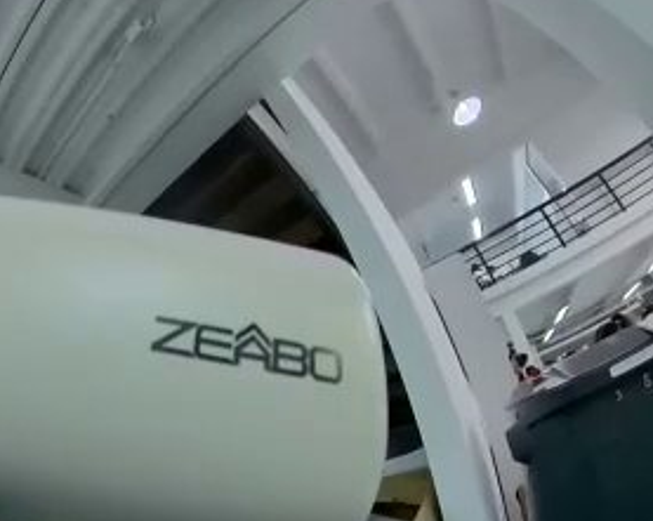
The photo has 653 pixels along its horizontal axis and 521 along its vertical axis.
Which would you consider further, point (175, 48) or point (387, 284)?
point (175, 48)

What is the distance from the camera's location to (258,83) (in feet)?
4.649

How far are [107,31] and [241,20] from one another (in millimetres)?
524

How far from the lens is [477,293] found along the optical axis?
2.095 meters

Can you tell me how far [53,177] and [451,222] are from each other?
19.947ft

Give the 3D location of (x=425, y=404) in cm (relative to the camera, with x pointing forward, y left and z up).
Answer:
(86.7, -25.3, -32.7)

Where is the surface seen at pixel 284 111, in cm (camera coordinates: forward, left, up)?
(138.9, 13.2, 56.8)

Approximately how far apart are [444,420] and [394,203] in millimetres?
5913

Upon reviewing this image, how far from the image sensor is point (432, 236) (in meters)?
6.464

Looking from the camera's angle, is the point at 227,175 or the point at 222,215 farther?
the point at 222,215

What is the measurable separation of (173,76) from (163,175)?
447mm

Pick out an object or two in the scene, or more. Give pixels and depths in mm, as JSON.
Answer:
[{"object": "hair dryer", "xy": [93, 378], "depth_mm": 37}]

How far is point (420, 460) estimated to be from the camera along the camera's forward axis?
1.434 m

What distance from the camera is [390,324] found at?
0.972 m

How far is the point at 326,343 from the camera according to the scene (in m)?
0.060

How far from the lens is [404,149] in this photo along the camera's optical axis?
5.646m

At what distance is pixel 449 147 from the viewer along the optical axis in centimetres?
589.4
